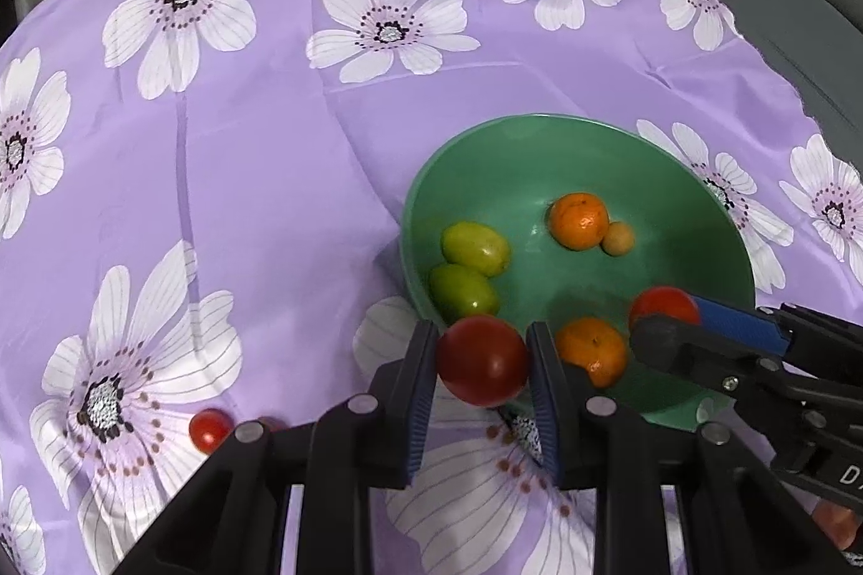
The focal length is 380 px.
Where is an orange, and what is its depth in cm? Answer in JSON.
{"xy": [579, 221], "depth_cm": 26.0}
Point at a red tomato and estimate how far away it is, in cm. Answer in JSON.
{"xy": [483, 359], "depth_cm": 10.5}
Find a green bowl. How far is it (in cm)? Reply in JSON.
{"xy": [585, 141], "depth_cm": 26.6}
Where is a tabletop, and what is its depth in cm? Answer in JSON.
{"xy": [267, 178], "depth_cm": 28.1}
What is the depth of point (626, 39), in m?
0.567
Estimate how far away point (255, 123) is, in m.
0.323
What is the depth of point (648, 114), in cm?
45.9
